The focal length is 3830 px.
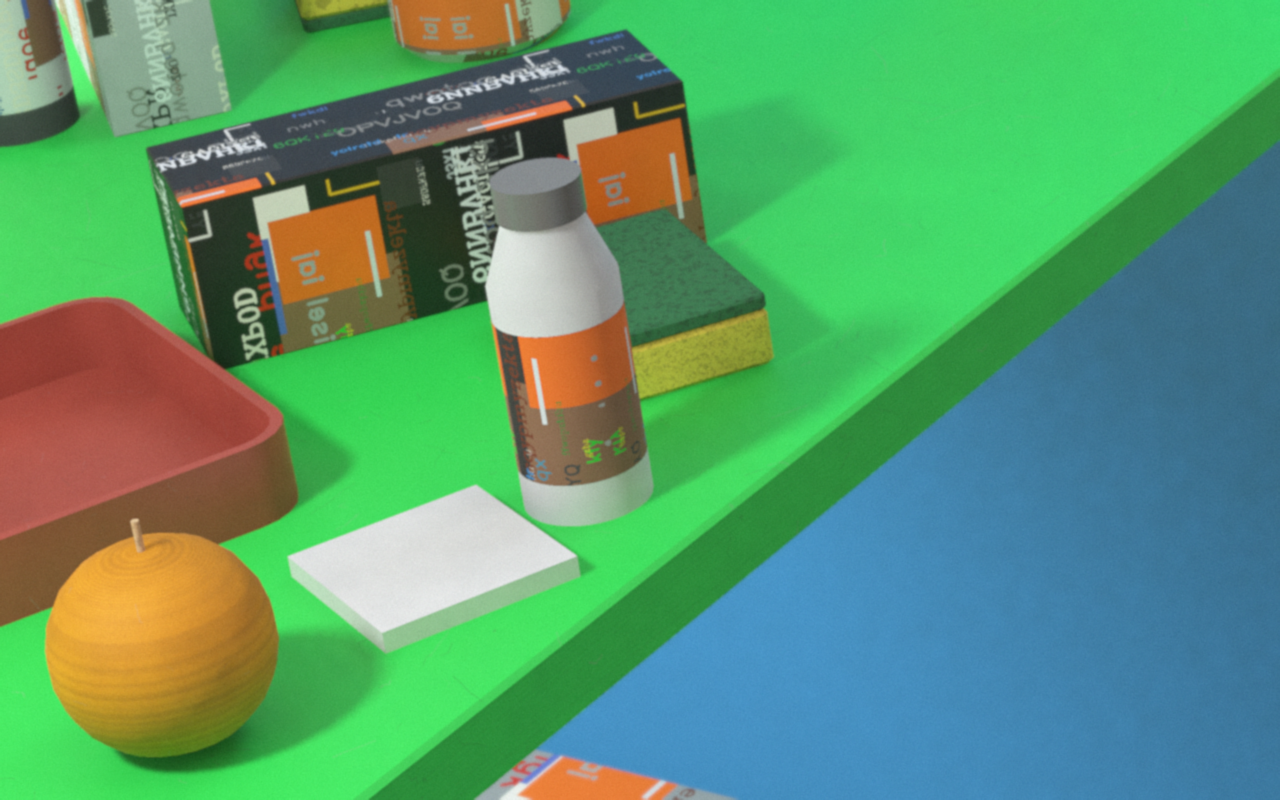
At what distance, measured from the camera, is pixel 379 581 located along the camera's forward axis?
123.6 centimetres

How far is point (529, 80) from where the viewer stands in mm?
1462

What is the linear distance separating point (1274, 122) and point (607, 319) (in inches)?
16.24

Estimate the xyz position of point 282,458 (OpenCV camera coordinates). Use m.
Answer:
(-0.122, 0.020, 1.302)

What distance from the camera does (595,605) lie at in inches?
47.86

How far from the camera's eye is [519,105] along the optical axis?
143.9 centimetres

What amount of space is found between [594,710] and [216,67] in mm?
1149

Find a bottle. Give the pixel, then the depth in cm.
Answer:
[564, 350], 124.0 cm

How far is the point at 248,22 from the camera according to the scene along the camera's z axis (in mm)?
1786

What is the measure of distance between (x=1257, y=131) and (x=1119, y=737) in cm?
98.6

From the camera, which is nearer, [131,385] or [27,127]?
[131,385]

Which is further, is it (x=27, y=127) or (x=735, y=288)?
(x=27, y=127)

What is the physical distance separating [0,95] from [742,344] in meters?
0.460

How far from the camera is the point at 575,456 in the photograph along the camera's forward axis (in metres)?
1.257

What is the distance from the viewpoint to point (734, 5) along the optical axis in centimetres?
171.0

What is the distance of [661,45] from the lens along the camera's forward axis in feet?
5.500

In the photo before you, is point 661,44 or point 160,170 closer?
point 160,170

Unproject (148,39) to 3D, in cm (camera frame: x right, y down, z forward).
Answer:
(-21.3, -15.6, 165.7)

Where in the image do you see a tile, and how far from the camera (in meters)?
(433, 568), 1.238 meters
